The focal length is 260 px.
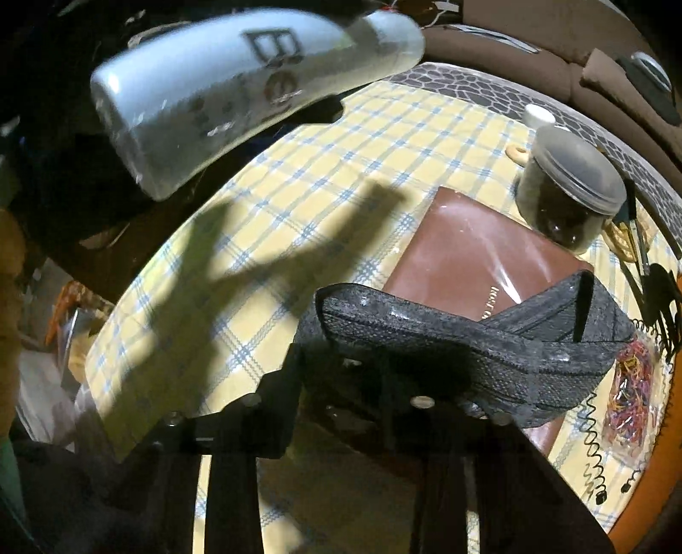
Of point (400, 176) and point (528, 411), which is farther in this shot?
point (400, 176)

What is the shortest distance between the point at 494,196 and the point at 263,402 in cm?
20.3

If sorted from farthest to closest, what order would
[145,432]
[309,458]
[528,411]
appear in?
1. [145,432]
2. [309,458]
3. [528,411]

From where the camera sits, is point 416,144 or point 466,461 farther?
point 416,144

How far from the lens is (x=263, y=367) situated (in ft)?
0.48

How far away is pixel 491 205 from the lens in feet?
0.54

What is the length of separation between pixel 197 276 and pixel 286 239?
79 mm

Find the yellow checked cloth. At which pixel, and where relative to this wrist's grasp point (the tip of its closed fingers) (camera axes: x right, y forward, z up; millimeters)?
(299, 213), offset (-29, 68, 90)

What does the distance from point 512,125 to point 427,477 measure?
336 mm

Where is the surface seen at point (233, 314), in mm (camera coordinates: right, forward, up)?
(-69, 168, -21)

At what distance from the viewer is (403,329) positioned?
105 millimetres

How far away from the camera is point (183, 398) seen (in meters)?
0.15

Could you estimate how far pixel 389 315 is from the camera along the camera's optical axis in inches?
4.27

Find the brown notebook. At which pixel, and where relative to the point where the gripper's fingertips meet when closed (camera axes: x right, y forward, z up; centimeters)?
(460, 256), offset (7.4, 1.5, 5.3)

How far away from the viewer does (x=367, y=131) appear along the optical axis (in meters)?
0.24

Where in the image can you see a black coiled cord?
[593,448]

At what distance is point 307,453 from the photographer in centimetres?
11.8

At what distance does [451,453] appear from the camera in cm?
5.3

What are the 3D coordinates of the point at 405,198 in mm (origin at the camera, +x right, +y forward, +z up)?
(52, 183, 63)

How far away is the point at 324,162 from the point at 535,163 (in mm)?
177
